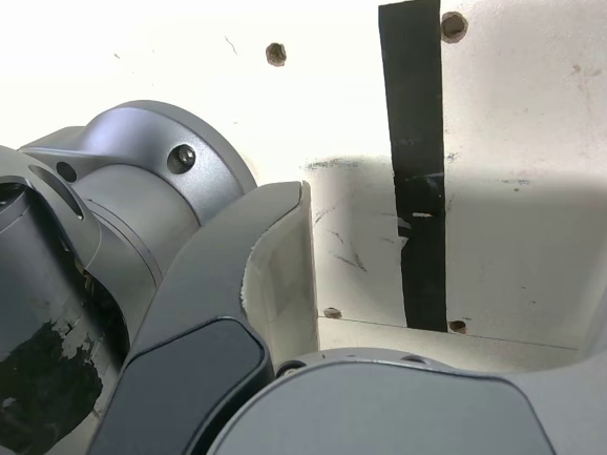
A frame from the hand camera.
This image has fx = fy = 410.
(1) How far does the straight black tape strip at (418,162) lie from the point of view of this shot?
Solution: About 6.4 in
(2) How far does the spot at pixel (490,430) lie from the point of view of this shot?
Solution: About 2.0 in
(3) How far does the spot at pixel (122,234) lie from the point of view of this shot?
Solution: About 6.1 in
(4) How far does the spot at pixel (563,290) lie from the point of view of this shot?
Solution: About 6.7 in
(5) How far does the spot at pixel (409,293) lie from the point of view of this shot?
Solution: About 7.9 in
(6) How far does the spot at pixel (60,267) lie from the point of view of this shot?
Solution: About 5.0 in
